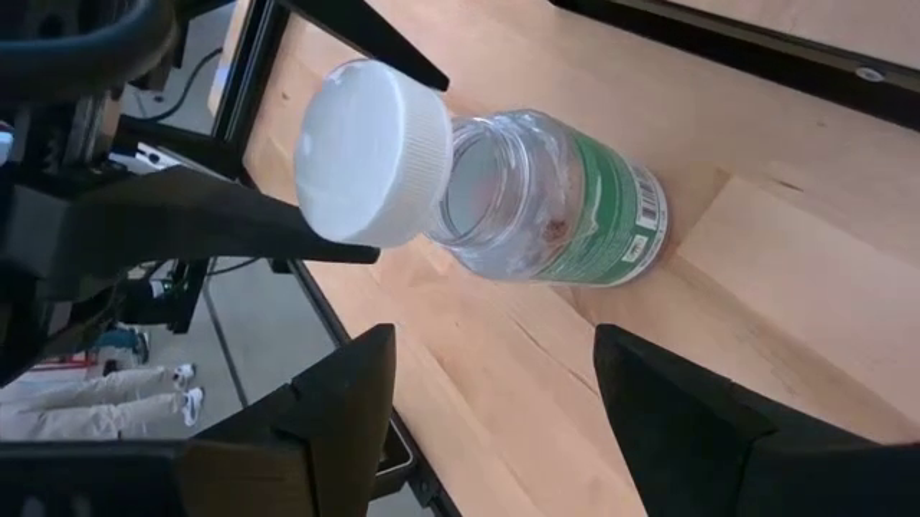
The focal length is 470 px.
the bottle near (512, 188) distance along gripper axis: 4.2 centimetres
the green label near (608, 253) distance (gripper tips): 8.6 centimetres
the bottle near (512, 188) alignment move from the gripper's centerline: Right by 0.6 centimetres / up by 2.7 centimetres
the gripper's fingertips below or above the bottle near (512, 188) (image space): Below
